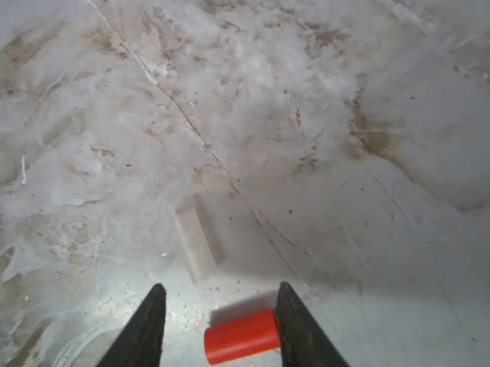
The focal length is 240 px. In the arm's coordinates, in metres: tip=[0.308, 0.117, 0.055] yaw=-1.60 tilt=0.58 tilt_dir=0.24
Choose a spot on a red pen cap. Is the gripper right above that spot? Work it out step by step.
Red pen cap: pixel (241, 335)
Going straight down, the gripper lands at: (230, 261)
Gap right in the picture ≈ 0.006 m
Gap up in the picture ≈ -0.031 m
Picture right, in the arm's axes = (cos(yaw), sin(yaw)) = (cos(-1.60), sin(-1.60)) = (-0.029, -1.000)
Picture up, in the arm's axes = (-sin(yaw), cos(yaw)) = (1.000, -0.029)
Move = gap right × picture right + gap up × picture up = 0.006 × (-0.029, -1.000) + (-0.031) × (1.000, -0.029) = (-0.031, -0.005) m
New position = tip + move = (0.308, 0.117) + (-0.031, -0.005) = (0.277, 0.112) m
Length of the move = √((-0.031)² + (-0.005)²) = 0.031 m
Lined up (within 0.02 m)? 0.031 ≥ 0.02, so no
